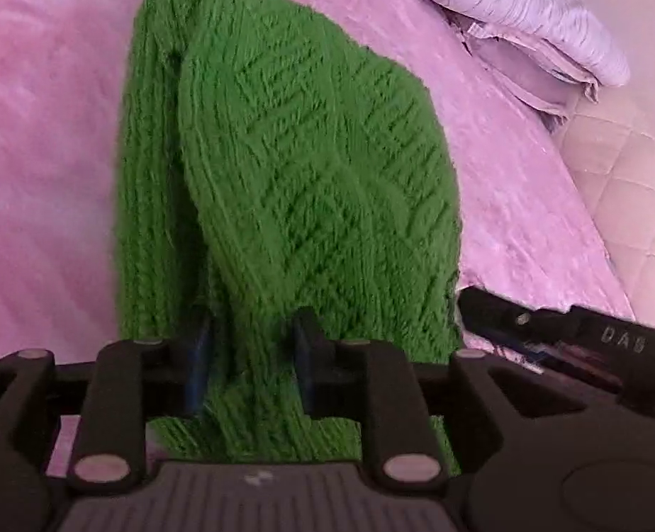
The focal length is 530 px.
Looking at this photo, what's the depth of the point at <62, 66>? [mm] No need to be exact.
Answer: 201 mm
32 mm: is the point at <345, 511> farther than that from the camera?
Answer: Yep
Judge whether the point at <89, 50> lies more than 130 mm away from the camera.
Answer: Yep
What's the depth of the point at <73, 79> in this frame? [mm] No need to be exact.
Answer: 202 mm
